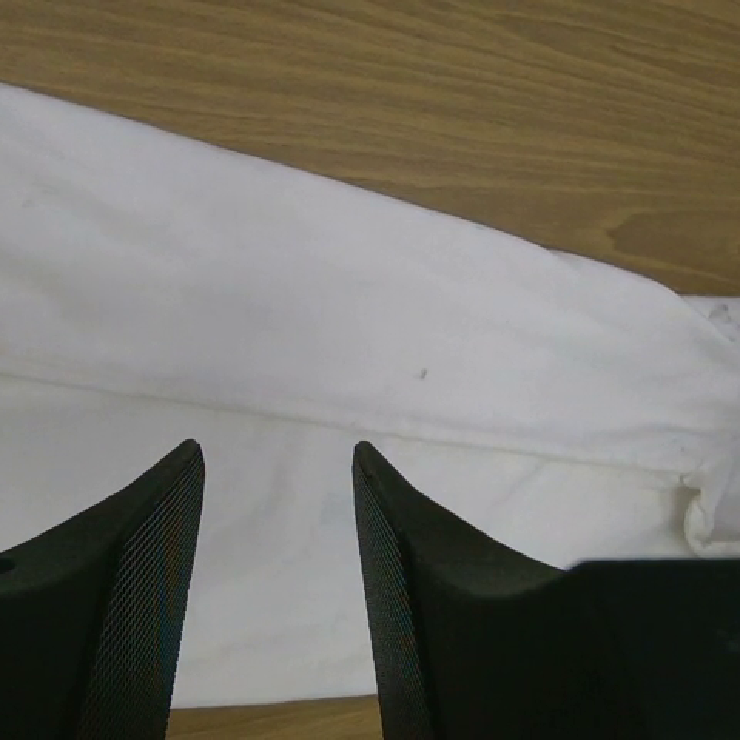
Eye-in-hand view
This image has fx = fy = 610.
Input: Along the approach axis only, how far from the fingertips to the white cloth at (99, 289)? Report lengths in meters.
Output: 0.098 m
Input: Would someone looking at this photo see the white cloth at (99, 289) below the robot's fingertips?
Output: no
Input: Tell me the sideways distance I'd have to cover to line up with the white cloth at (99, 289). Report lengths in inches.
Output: 2.9 in to the left
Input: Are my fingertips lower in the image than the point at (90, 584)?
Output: no
